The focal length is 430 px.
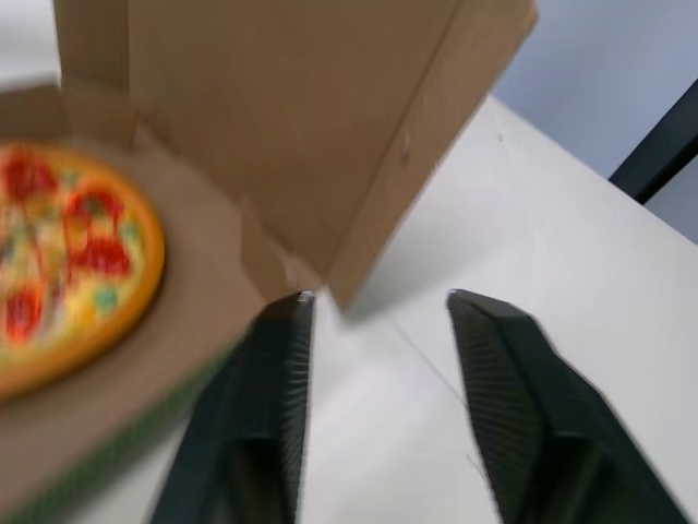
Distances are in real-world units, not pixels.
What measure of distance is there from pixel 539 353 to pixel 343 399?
0.183 meters

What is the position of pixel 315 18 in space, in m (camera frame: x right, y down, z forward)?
(-0.018, -0.121, 0.211)

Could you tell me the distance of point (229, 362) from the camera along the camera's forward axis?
0.227 feet

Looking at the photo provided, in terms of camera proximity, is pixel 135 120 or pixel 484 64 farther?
pixel 135 120

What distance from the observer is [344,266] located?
0.262m

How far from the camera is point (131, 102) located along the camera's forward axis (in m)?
0.307

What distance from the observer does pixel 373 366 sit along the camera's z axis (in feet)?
0.846

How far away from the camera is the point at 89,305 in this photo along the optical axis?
0.670 feet

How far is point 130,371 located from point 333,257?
0.131 m

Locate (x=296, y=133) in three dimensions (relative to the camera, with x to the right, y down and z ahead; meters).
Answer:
(-0.032, -0.074, 0.248)

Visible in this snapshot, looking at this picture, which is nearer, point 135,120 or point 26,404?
point 26,404

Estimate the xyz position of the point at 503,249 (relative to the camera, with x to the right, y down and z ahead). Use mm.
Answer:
(131, -11, 371)

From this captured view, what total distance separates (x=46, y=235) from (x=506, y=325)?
0.244 m

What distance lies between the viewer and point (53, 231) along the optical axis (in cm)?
22.8

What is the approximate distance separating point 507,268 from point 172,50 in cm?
29.7

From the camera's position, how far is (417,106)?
19.7 centimetres

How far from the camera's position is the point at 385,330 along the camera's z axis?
278mm

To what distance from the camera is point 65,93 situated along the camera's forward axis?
0.961ft

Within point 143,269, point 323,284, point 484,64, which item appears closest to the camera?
point 484,64

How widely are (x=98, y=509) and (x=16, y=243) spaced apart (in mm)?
138

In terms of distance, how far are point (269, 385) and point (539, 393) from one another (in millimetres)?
40

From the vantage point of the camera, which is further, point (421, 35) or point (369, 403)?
point (369, 403)

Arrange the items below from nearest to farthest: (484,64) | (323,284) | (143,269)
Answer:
1. (484,64)
2. (143,269)
3. (323,284)
